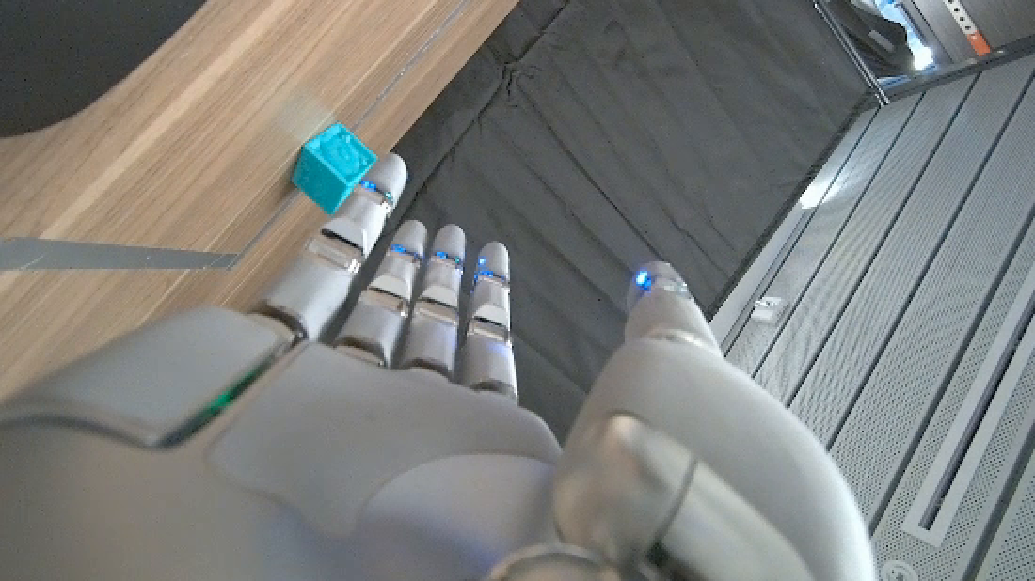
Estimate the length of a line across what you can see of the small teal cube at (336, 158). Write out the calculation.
Physical size: about 7.0 cm
Edge pixels: (307, 192), (355, 137)
Size in the image = sqrt((355 - 307)^2 + (192 - 137)^2) = 73 px
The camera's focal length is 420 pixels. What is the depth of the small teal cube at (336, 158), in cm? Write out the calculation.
Distance = focal length * physical size / size in the image = 420 * 7.0 / 73 = 40.3 cm
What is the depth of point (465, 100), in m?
0.858
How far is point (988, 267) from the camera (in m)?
1.360
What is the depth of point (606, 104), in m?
0.986
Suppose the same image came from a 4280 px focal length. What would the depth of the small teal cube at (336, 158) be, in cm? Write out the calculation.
Distance = focal length * physical size / size in the image = 4280 * 7.0 / 73 = 410.4 cm
